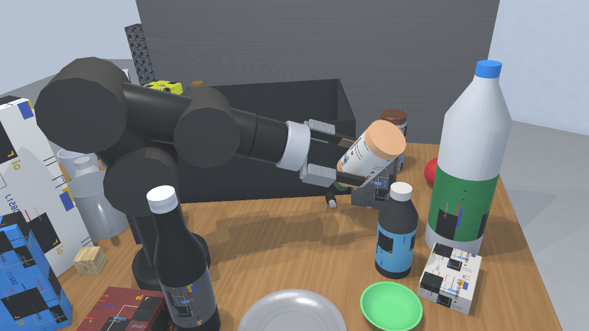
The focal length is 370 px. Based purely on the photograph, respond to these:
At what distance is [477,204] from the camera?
547 mm

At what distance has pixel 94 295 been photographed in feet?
1.913

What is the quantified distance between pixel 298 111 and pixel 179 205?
48.0 centimetres

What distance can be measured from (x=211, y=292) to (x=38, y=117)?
0.290 m

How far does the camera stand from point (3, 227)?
44.6 centimetres

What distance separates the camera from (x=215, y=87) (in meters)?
0.920

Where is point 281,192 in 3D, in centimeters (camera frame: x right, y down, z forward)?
(-2.7, 5.7, 77.6)

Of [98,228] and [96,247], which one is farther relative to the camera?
[98,228]

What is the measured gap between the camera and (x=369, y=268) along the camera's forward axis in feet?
1.969

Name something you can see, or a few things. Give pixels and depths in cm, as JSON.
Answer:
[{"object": "block", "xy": [90, 261], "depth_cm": 60.6}, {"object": "bottle", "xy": [372, 152], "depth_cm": 55.4}]

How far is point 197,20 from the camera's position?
120.5cm

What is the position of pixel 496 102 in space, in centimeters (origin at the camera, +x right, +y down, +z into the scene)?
(26.6, -8.3, 48.6)

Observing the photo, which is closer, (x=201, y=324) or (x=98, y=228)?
(x=201, y=324)

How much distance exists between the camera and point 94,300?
57.4 cm

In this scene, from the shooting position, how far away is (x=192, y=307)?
0.460 meters

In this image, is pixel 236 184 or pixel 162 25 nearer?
pixel 236 184

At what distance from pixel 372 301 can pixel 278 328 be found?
0.462 ft

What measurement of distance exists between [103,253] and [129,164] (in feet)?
0.879
